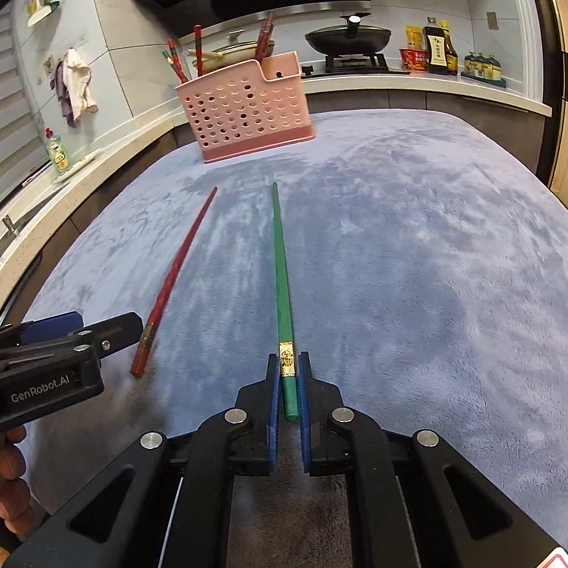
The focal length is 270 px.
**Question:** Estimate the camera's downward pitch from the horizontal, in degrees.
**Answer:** 45

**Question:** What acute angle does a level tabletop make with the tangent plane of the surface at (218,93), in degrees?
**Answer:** 88

